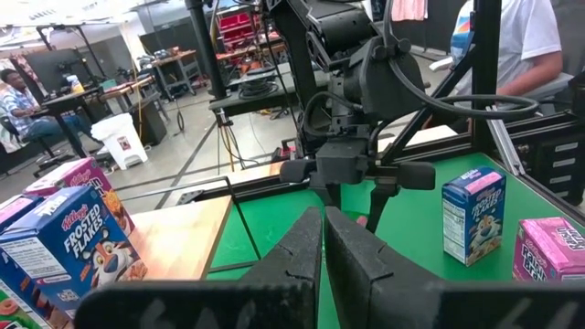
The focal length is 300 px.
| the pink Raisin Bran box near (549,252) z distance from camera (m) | 0.27 |
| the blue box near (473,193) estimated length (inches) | 5 |
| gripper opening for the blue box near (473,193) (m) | 0.08 |
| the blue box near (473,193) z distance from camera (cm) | 37 |
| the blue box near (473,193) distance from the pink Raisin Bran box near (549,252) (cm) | 11 |
